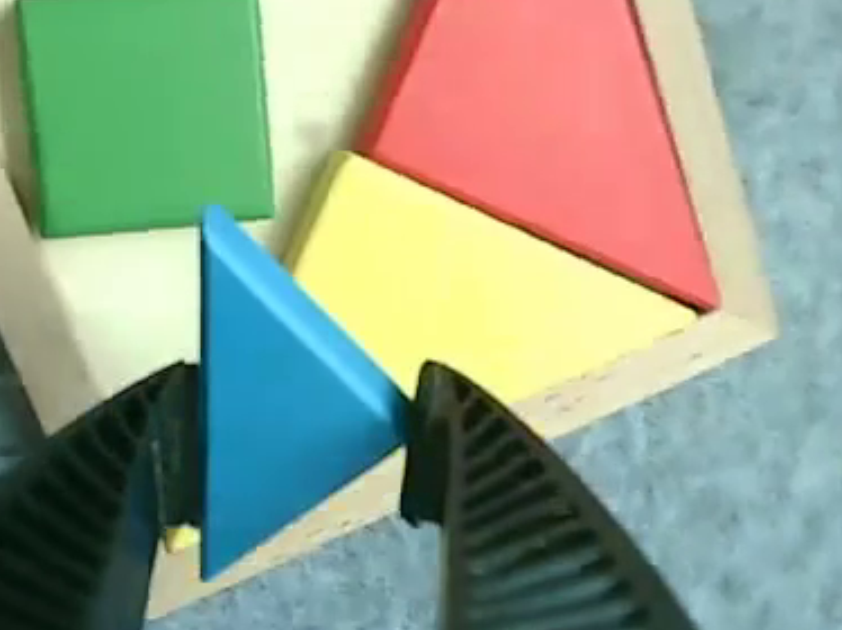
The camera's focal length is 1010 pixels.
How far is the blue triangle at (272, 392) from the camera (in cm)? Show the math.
Physical size ≈ 2.2 cm
Edge pixels: (201, 392), (399, 392)
Size in pixels = 399 - 201 = 198 px
Distance from the camera = focal length · physical size / size in pixels = 1010 · 2.2 / 198 = 11.2 cm
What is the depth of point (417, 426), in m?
0.112
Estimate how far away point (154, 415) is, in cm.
11.3
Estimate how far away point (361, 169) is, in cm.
15.3
